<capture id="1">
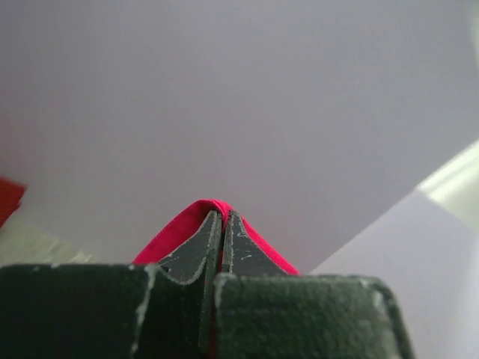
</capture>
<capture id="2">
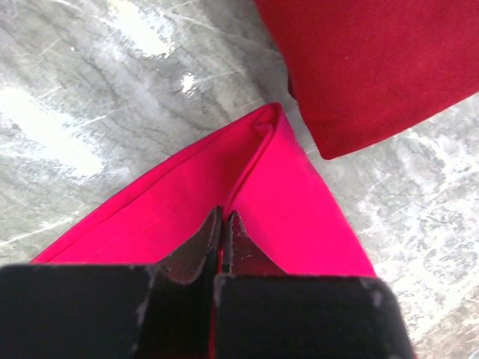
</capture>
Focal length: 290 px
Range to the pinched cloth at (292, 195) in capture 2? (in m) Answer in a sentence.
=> I'd say 0.206 metres.
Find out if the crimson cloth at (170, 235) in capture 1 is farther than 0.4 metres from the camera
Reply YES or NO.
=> NO
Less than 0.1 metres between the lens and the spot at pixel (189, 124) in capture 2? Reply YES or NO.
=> NO
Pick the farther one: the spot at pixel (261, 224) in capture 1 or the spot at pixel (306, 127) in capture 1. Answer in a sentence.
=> I'd go with the spot at pixel (261, 224) in capture 1.
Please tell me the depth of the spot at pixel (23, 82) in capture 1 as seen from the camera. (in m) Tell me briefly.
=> Close to 0.607 metres.
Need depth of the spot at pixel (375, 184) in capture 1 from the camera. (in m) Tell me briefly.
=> Around 0.979 metres.
